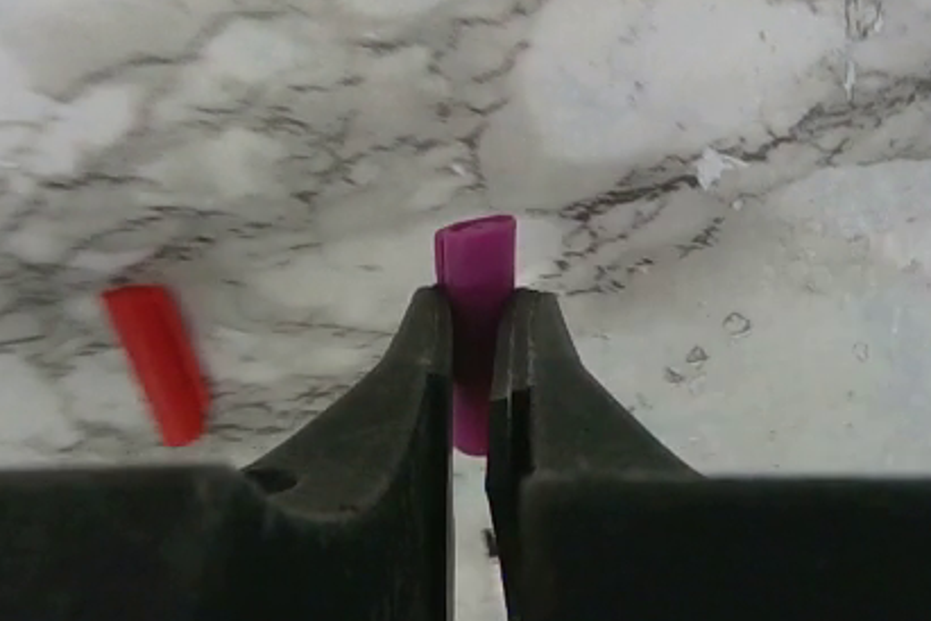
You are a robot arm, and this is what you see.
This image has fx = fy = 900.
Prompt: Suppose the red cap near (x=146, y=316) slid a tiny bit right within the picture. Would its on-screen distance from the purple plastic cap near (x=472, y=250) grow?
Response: no

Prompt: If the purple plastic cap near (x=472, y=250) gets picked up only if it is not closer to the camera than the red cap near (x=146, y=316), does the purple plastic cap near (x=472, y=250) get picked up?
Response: no

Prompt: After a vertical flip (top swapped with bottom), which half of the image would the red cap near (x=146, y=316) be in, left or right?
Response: left

